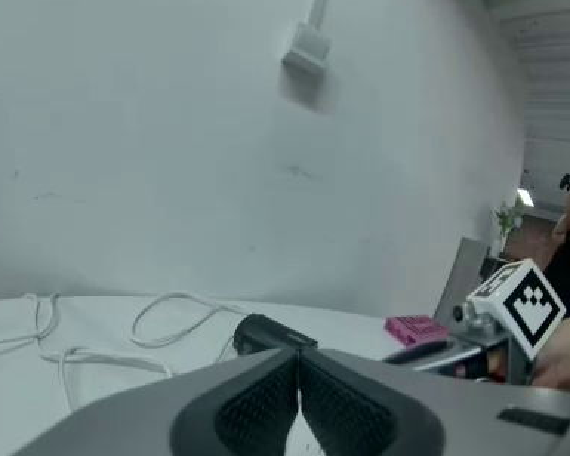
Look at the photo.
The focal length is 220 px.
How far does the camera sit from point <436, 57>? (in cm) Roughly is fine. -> 60 centimetres.
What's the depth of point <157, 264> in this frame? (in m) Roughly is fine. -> 0.41 metres.
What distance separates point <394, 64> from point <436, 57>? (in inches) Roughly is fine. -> 10 inches.
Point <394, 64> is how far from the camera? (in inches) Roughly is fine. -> 21 inches.
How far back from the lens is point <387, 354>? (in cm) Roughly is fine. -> 39 centimetres.
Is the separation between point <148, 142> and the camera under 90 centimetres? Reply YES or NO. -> YES.
